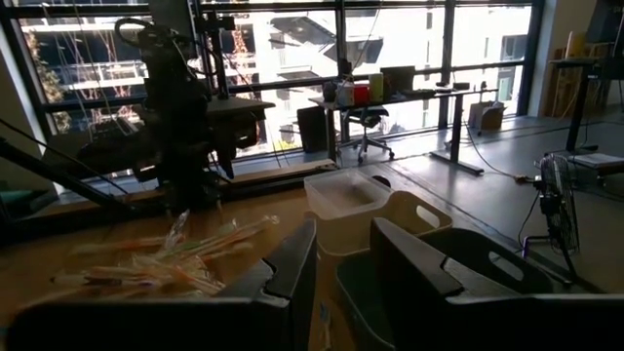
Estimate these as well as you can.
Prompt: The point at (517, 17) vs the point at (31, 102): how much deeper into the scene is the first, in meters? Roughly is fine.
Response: 1.3 m

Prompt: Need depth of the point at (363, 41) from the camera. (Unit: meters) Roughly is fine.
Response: 3.9 m

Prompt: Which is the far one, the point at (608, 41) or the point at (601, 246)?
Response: the point at (608, 41)

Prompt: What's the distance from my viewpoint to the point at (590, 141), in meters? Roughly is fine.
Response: 3.4 m

